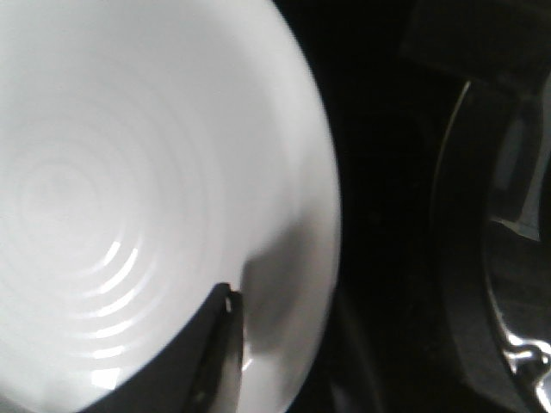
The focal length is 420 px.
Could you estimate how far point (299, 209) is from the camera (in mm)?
104

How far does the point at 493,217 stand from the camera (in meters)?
0.11

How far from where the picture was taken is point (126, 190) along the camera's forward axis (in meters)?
0.13

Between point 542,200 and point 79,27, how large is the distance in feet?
0.43

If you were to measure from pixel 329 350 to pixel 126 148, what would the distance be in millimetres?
78

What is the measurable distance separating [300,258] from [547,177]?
65 millimetres

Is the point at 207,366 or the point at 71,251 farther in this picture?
the point at 71,251

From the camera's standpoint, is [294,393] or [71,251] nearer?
[294,393]

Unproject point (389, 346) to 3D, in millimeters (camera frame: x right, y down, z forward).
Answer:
(29, 38, 107)

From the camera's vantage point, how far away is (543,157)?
0.11 meters

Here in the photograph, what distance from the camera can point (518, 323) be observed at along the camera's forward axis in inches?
4.48

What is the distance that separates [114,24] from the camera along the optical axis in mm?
117

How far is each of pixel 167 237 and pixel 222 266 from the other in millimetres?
19

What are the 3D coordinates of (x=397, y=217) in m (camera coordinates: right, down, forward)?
(0.035, 0.006, 0.120)

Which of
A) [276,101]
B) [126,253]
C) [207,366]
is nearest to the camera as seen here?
[207,366]

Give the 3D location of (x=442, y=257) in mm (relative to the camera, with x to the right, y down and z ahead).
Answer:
(47, 17, 117)

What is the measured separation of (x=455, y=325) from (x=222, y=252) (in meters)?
0.07

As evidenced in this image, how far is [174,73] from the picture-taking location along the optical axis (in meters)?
0.12

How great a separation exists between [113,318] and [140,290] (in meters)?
0.01

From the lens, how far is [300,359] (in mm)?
106

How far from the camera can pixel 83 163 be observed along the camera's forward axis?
0.13 metres

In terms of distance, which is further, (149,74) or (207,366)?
(149,74)

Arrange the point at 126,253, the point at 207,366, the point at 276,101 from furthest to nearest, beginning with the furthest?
the point at 126,253, the point at 276,101, the point at 207,366
